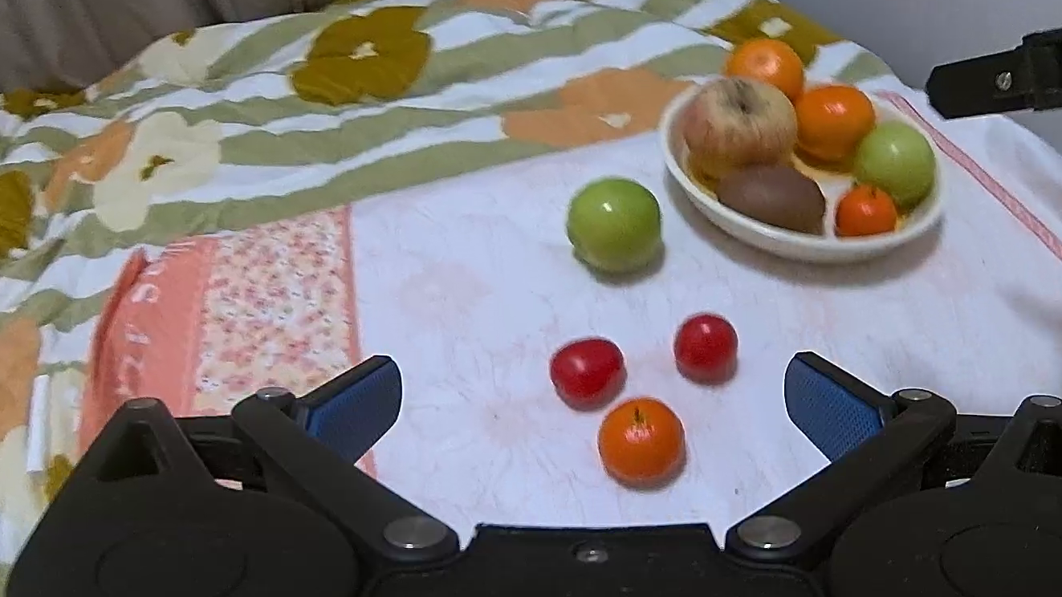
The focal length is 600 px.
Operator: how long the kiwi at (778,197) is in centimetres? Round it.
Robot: 6
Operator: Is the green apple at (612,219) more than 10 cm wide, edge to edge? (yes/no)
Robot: no
